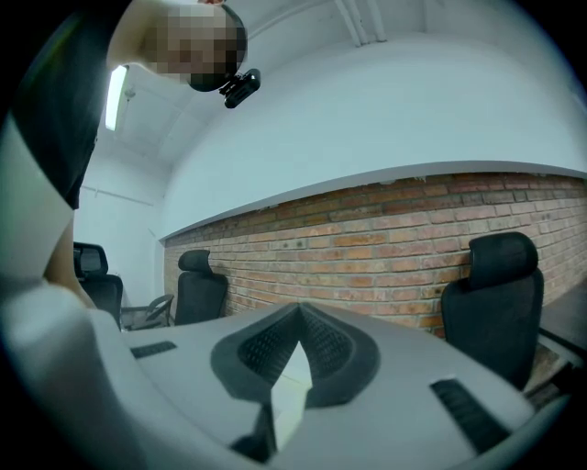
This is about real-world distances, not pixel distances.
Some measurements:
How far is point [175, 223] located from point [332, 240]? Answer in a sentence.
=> They're about 75.7 inches apart.
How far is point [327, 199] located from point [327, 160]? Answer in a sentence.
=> They're about 7.6 inches apart.
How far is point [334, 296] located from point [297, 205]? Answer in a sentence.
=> They're about 19.6 inches apart.
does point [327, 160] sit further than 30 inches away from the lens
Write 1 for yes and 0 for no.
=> 0
